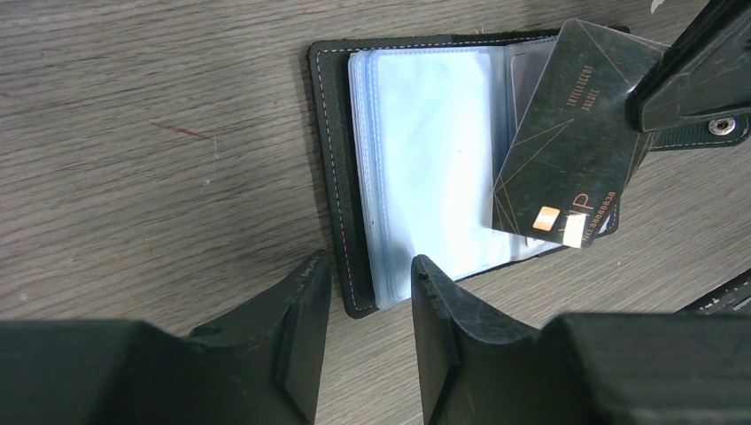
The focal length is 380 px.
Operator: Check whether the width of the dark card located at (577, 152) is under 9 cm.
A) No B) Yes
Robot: B
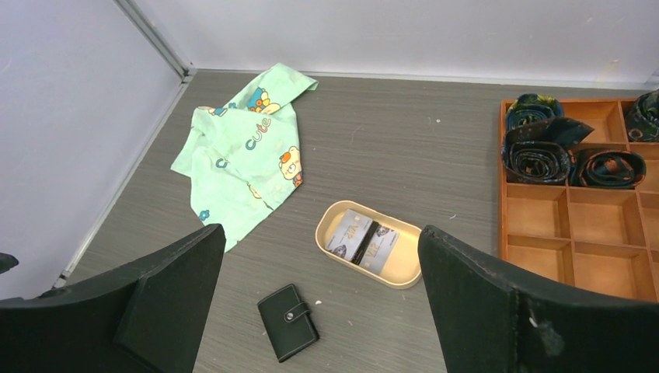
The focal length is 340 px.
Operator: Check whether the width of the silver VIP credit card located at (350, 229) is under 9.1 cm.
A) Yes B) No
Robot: A
